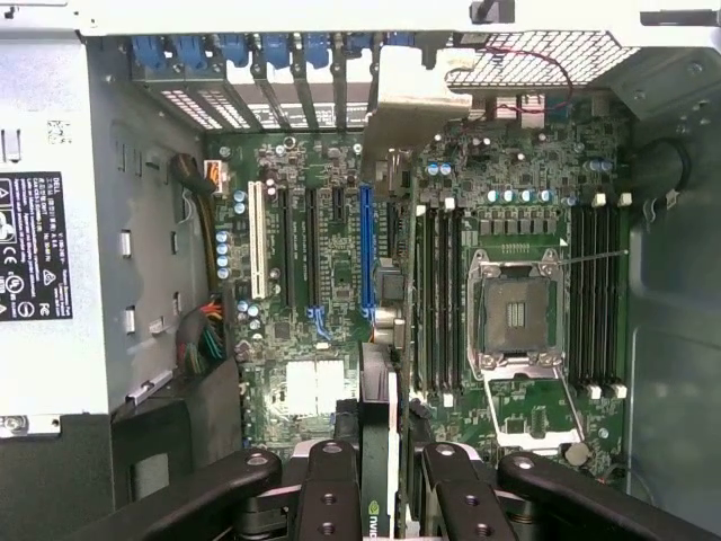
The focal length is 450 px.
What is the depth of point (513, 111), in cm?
30.8
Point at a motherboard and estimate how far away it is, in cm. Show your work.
Location: (516, 236)
Opposite edges: (232, 286), (625, 286)
Span in the image = 625 - 232 = 393 px
Physical span ≈ 30.7 cm
Depth = focal length * physical span / span in the image = 450 * 30.7 / 393 = 35.2 cm
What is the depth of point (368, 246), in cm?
33.3
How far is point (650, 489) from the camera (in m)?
0.33
